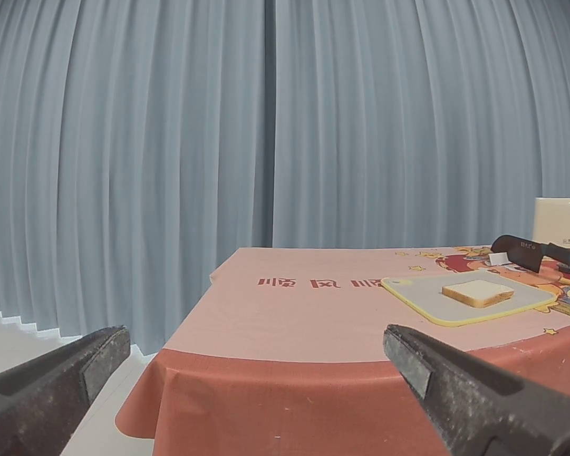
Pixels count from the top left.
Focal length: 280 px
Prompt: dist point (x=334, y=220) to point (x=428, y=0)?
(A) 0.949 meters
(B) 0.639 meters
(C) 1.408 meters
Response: (C) 1.408 meters

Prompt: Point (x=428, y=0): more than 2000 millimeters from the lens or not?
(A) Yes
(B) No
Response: (B) No

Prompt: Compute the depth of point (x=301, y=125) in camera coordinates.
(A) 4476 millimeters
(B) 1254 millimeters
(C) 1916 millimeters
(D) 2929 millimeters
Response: (B) 1254 millimeters

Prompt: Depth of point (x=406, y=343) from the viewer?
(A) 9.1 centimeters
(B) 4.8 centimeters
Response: (A) 9.1 centimeters

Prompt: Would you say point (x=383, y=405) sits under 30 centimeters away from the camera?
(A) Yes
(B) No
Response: (A) Yes

